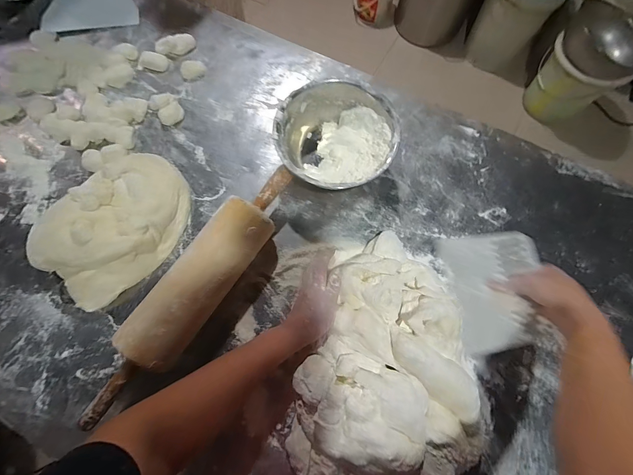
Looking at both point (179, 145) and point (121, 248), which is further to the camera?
point (179, 145)

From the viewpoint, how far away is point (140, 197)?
431 mm

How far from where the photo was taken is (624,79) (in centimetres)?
106.1

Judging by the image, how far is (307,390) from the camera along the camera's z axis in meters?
0.35

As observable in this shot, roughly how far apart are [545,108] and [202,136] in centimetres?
146.2

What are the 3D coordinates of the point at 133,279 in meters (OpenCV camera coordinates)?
(-0.264, 0.061, 0.424)

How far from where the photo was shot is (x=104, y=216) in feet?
1.36

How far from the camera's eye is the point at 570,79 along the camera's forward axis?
1.16 m

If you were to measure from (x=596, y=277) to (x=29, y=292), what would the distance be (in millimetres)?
843

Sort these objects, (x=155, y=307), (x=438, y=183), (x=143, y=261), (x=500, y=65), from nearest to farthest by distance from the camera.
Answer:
(x=155, y=307) < (x=143, y=261) < (x=438, y=183) < (x=500, y=65)

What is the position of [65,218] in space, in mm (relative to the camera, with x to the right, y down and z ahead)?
(-340, -26, 399)

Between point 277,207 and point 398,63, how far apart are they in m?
1.39

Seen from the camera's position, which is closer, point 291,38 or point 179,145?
point 179,145

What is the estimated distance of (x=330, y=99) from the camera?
496mm

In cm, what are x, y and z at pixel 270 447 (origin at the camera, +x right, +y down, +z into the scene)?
(-5.9, 26.9, 37.7)

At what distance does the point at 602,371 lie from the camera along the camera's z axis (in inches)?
10.84

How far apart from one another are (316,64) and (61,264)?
0.54m

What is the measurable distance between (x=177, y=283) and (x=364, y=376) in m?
0.25

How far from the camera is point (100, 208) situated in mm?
418

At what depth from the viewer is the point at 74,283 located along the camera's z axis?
0.40 m

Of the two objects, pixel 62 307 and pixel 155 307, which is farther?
pixel 62 307

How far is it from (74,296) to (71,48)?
0.46 m

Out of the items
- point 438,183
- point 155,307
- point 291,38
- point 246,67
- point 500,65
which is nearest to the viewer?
point 155,307
